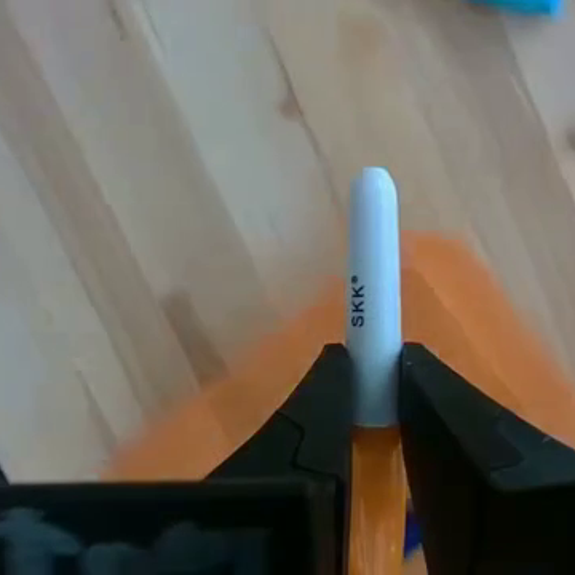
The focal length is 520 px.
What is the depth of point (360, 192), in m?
0.108
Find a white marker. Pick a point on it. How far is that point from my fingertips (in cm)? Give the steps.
Where the fingertips would meet: at (386, 377), depth ~ 10.9 cm
White marker: at (371, 325), depth ~ 10.2 cm
Forward = object depth - fingertip depth = 10.2 - 10.9 = -0.7 cm
Right of the fingertips ~ -0.4 cm
Down from the fingertips ~ -1.1 cm
Total distance = sqrt(forward**2 + right**2 + down**2) = sqrt((-0.7)**2 + (-0.4)**2 + (-1.1)**2) = 1.4 cm
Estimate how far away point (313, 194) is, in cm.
21.5
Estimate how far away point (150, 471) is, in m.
0.226
